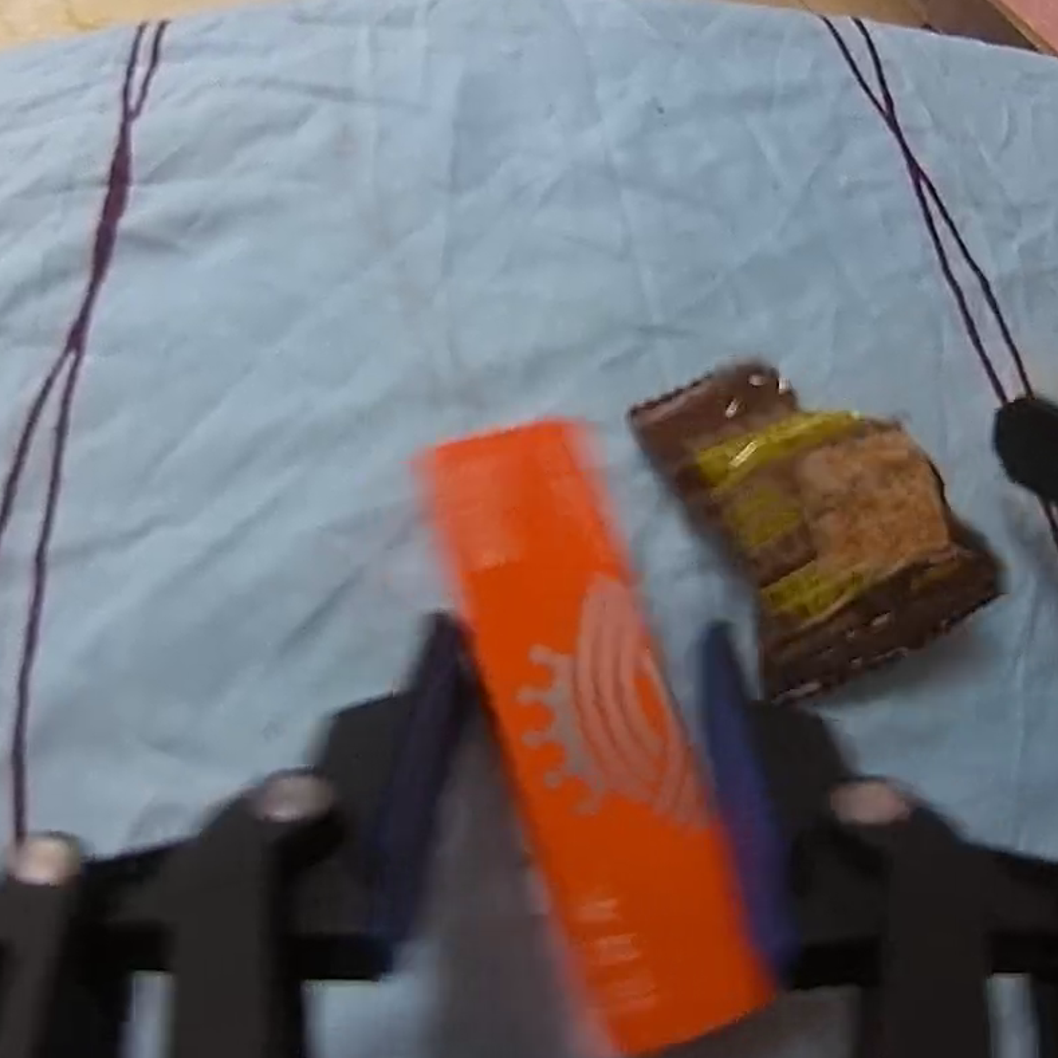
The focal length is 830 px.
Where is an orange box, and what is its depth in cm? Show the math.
Position in the image: (613, 794)
Edge pixels: (507, 761), (674, 708)
Size in the image = sqrt((674 - 507)^2 + (761 - 708)^2) = 175 px
Physical size: about 2.3 cm
Distance from the camera = focal length * physical size / size in the image = 830 * 2.3 / 175 = 10.9 cm
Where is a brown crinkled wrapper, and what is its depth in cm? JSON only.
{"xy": [836, 516], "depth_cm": 12.8}
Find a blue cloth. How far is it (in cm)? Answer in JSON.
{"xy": [412, 220], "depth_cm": 17.0}
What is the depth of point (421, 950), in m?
0.107
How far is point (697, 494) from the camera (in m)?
0.137
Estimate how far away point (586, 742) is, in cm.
10.4
